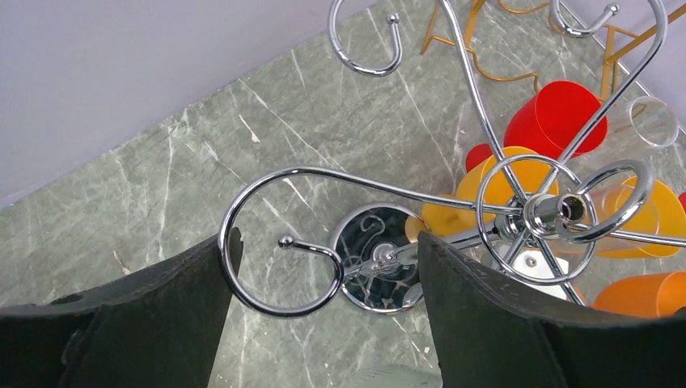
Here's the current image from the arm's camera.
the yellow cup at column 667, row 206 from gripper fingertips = 0.40 m
